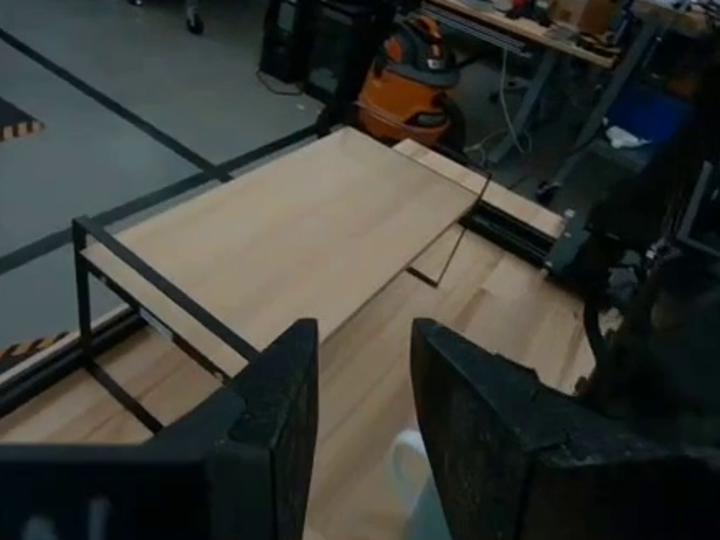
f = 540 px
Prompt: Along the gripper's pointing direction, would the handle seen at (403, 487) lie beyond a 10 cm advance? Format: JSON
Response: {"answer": true}

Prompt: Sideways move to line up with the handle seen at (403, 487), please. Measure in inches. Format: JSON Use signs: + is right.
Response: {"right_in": 2.4}

